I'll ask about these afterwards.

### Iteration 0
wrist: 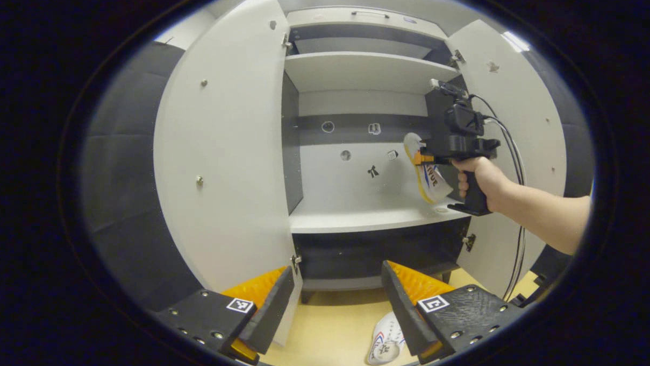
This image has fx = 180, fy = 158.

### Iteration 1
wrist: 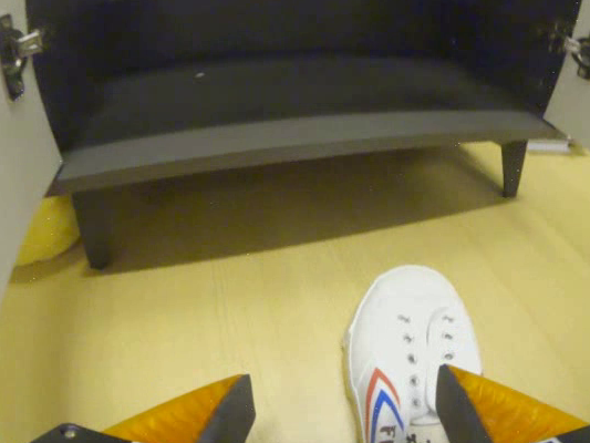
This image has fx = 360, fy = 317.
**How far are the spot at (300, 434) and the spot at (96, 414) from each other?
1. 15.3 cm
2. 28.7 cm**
1

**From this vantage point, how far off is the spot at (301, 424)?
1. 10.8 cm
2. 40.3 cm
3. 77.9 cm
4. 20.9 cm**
4

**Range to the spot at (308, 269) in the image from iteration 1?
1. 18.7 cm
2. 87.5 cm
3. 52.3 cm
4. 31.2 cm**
4

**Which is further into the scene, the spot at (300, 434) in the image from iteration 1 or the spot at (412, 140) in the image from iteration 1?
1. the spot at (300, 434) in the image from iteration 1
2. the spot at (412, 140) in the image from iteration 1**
2

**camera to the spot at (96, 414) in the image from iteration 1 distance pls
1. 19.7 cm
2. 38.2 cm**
1

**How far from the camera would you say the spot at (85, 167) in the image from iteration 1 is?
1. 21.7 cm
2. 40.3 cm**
1

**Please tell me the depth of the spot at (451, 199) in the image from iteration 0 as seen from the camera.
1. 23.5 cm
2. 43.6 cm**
2

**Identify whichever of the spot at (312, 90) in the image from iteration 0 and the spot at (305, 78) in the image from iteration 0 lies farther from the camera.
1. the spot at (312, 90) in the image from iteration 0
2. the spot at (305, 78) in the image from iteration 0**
1

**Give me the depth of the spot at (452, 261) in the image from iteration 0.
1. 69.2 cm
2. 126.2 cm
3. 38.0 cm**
3

